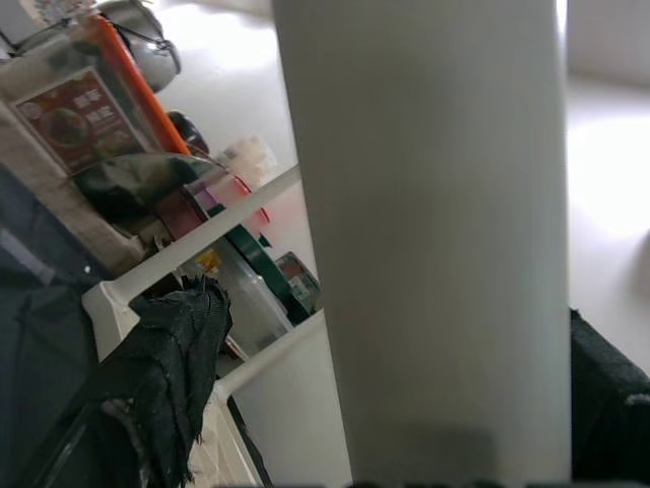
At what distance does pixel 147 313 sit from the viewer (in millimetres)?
81

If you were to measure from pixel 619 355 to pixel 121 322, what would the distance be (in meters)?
0.651

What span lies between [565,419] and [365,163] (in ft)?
0.177

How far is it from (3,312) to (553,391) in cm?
48.9

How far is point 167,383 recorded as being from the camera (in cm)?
6.9

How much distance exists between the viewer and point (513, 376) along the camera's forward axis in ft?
0.202

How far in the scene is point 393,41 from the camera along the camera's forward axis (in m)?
0.056

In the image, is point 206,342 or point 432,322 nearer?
point 432,322

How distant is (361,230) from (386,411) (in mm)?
30

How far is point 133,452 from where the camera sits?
0.062 meters

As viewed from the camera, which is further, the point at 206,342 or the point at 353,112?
the point at 206,342

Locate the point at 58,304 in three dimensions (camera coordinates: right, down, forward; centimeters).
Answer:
(-34.3, 7.6, 52.2)

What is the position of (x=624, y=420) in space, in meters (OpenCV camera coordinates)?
(0.043, 0.026, 0.061)

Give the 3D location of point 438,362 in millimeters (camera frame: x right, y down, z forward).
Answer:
(17, 18, 62)

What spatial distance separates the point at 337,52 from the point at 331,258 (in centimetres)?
3.1

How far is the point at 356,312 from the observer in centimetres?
6.5

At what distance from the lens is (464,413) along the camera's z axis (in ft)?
0.207

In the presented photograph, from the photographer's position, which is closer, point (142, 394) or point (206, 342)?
point (142, 394)

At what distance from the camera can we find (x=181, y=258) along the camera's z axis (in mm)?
674

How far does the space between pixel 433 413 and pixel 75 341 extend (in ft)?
1.816

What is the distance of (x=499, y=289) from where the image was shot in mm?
58
